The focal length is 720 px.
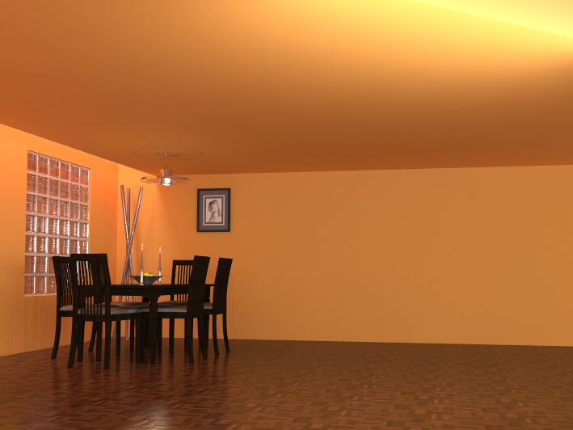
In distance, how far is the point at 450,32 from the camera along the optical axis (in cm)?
315

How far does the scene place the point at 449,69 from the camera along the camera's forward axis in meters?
3.71

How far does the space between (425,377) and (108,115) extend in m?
2.71

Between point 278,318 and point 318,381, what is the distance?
2.91 m

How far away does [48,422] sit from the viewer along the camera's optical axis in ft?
10.4

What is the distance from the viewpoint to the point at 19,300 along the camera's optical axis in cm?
603

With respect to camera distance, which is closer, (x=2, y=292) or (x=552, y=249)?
(x=2, y=292)

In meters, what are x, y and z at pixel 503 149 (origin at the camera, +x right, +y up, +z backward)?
(1.81, 0.55, -5.96)

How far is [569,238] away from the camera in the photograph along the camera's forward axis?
22.0 feet

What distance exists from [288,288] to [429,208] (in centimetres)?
163

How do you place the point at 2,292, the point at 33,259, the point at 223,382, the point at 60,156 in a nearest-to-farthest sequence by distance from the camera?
the point at 223,382 → the point at 2,292 → the point at 33,259 → the point at 60,156

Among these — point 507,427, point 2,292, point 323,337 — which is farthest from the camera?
point 323,337

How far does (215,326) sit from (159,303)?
76 cm

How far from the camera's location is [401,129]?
17.1 feet

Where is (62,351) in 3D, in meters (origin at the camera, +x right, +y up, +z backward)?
(-1.91, -1.17, -6.17)

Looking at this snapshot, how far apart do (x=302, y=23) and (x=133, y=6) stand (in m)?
0.70

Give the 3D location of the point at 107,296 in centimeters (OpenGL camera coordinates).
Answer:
(-125, -57, -501)

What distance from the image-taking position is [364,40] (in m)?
3.27

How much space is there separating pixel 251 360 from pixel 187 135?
179 cm

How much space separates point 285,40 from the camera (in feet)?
10.8

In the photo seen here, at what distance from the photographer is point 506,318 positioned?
6.76 m

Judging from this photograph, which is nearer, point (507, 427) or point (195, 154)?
point (507, 427)

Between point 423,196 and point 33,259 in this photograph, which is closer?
point 33,259
